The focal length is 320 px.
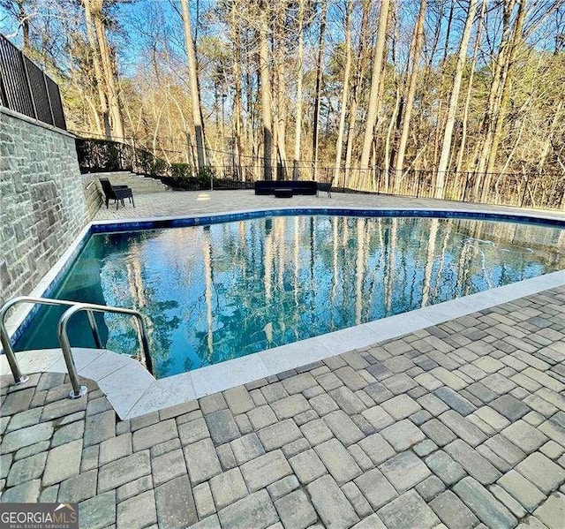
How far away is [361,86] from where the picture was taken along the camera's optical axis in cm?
1694

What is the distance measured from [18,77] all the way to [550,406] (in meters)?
6.63

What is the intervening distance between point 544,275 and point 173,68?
71.2 ft

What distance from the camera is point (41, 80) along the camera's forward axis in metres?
5.39

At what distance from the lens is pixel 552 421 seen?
1865 mm

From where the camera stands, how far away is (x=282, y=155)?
15469 millimetres

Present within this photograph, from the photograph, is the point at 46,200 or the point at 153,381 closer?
the point at 153,381

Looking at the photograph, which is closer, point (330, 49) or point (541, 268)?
point (541, 268)

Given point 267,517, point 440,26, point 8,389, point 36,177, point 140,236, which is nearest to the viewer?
point 267,517

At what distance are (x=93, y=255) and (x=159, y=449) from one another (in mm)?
5376

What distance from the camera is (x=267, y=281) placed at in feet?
15.9

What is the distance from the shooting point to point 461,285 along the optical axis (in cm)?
465

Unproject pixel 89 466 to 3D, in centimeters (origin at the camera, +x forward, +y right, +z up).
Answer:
(156, -95, -100)

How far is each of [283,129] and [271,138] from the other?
118 inches

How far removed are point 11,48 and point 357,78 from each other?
595 inches

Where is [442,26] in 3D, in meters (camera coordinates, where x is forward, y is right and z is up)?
(15.08, 7.61, 11.28)

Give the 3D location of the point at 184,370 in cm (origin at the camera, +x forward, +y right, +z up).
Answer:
(290, -89, -97)

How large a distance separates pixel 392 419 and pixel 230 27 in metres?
13.0

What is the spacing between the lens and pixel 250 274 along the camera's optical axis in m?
5.12

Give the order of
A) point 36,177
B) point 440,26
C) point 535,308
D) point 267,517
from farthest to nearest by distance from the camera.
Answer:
point 440,26
point 36,177
point 535,308
point 267,517

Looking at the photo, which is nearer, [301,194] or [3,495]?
[3,495]

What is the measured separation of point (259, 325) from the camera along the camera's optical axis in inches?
145

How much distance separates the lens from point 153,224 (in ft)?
25.5
